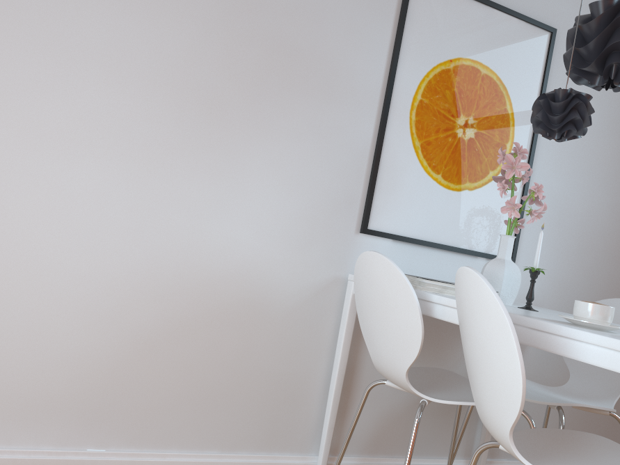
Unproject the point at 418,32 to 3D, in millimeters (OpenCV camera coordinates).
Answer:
(427, -789, 2459)

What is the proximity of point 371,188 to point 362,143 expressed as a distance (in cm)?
17

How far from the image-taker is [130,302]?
2020 mm

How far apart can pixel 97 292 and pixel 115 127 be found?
21.1 inches

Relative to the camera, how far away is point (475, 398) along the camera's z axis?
63.7 inches

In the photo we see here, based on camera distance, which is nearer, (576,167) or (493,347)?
(493,347)

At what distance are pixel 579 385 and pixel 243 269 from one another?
1500mm

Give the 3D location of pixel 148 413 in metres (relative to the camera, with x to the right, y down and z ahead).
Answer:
(-0.55, 0.62, 2.07)

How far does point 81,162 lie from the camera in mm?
1922

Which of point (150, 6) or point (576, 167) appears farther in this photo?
point (576, 167)

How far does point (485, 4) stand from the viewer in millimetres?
2599

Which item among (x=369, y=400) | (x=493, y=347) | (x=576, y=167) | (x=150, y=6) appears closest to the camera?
(x=493, y=347)

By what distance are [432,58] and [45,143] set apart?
1.51m

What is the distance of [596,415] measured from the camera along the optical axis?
10.1 feet

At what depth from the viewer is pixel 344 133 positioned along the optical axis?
2.35m

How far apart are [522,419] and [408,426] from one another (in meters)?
0.64

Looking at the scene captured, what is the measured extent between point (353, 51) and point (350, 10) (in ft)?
0.49

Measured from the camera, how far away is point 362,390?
8.07ft

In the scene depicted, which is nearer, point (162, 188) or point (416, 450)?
point (162, 188)

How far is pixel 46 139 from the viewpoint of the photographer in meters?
1.87

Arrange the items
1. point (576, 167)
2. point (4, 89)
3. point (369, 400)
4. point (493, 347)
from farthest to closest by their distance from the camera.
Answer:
1. point (576, 167)
2. point (369, 400)
3. point (4, 89)
4. point (493, 347)

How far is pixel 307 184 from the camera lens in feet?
7.51

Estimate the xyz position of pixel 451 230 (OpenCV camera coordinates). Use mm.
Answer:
(588, -7, 2596)
